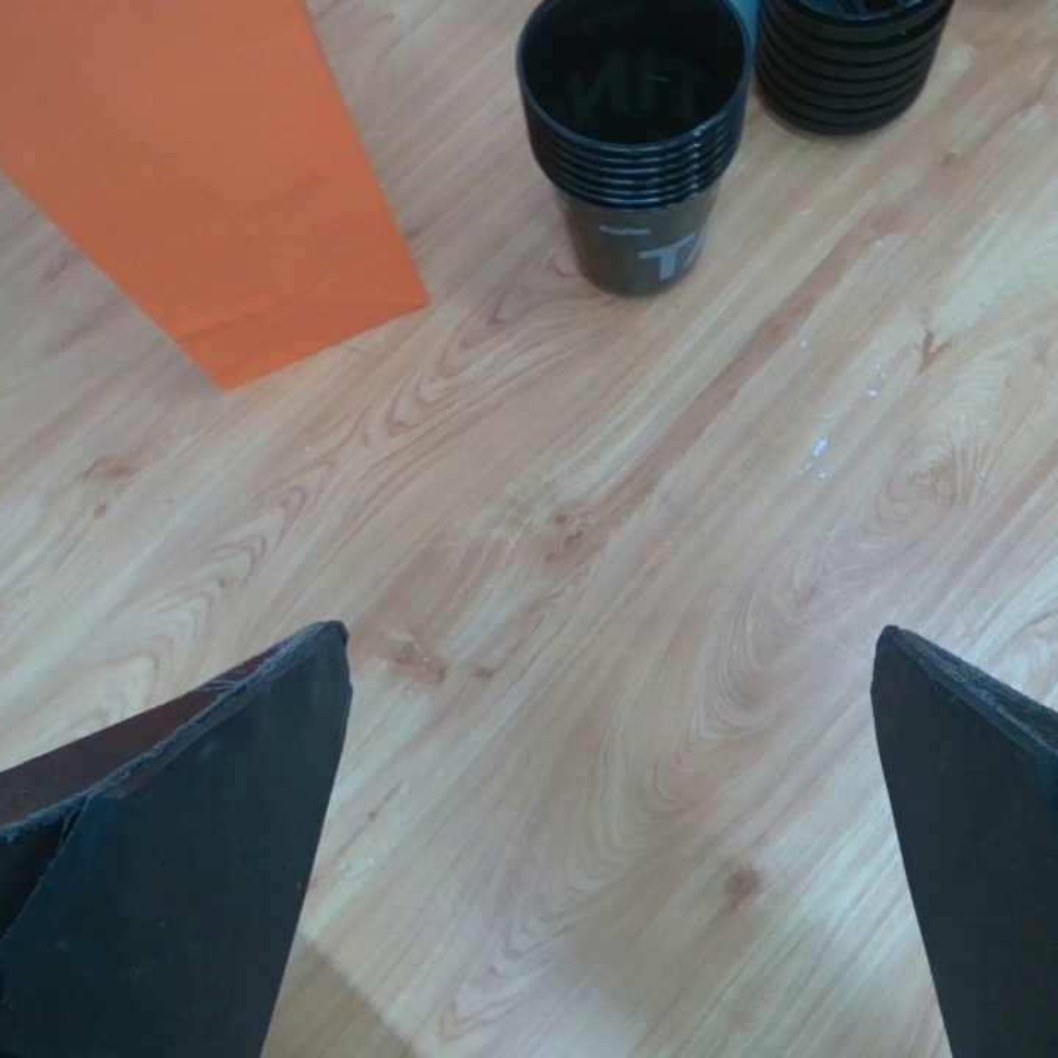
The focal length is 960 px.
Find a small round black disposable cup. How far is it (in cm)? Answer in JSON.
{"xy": [635, 68], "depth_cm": 41.1}
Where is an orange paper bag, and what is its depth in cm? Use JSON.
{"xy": [152, 108], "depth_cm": 31.3}
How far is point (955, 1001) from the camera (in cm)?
11.3
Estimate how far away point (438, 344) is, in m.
0.472
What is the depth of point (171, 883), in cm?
9.0
